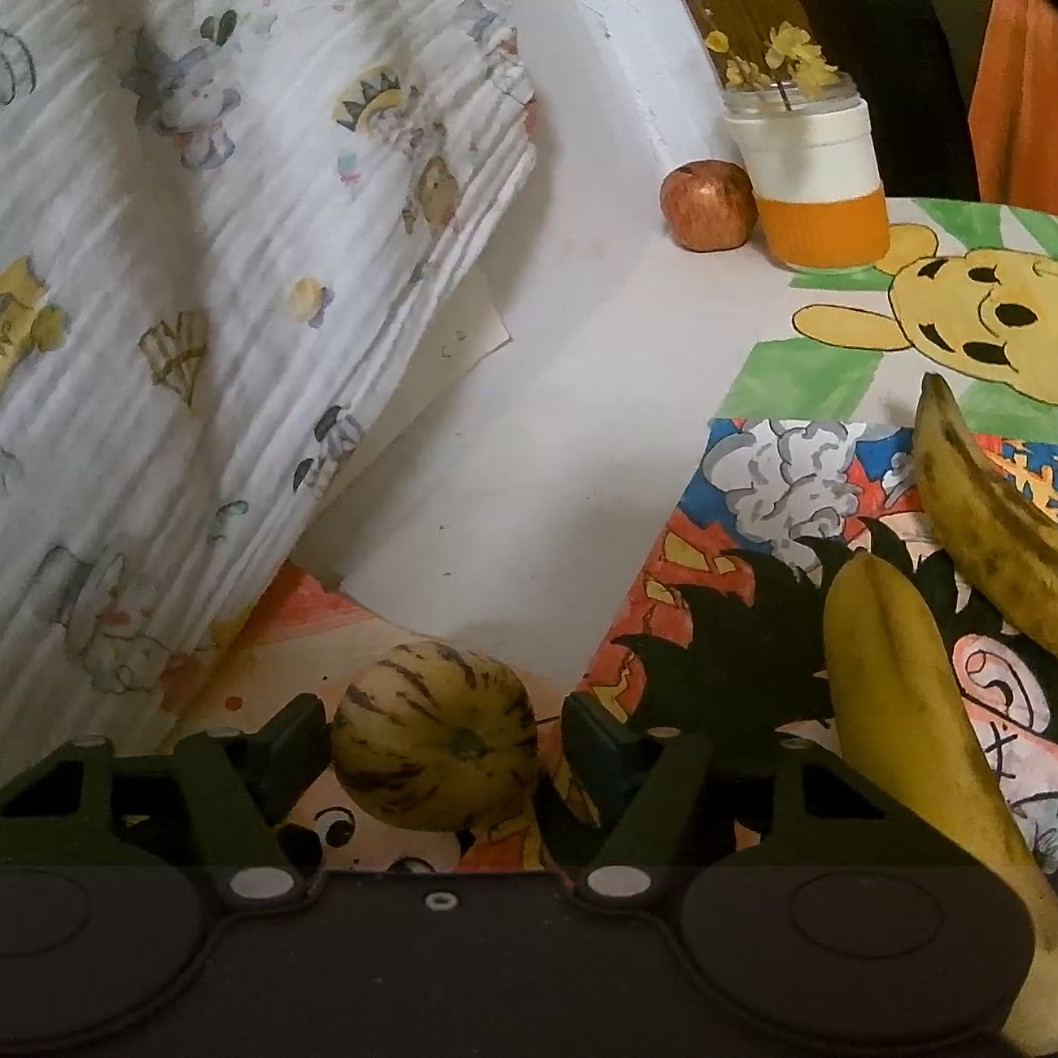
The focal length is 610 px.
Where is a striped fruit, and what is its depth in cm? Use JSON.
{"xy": [432, 732], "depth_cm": 13.6}
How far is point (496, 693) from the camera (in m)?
0.14
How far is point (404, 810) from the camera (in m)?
0.14
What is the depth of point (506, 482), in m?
0.26
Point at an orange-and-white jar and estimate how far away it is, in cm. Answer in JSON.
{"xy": [811, 163], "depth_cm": 21.0}
